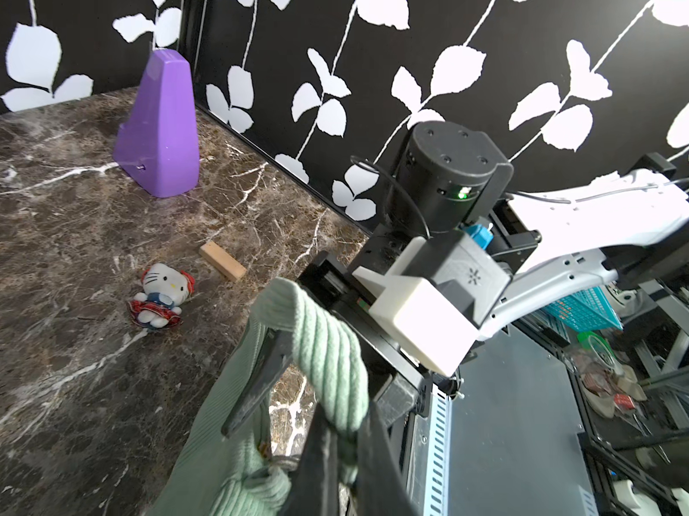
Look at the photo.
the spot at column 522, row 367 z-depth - 73.4 centimeters.
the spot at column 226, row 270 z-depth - 46.5 centimeters.
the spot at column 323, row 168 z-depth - 76.3 centimeters.
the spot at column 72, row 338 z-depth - 33.5 centimeters.
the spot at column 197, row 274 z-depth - 45.0 centimeters.
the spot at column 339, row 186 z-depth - 77.7 centimeters.
